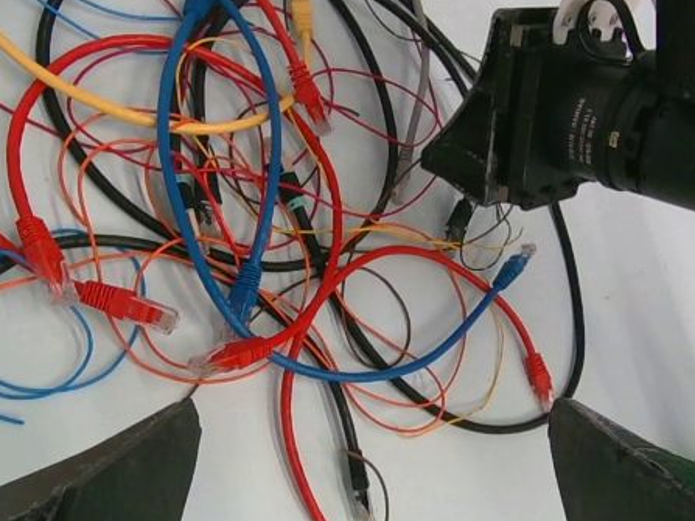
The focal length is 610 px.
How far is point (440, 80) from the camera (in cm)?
46.4
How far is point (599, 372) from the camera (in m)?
0.494
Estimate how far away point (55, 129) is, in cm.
30.5
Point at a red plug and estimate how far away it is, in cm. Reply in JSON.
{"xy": [118, 302], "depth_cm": 27.4}
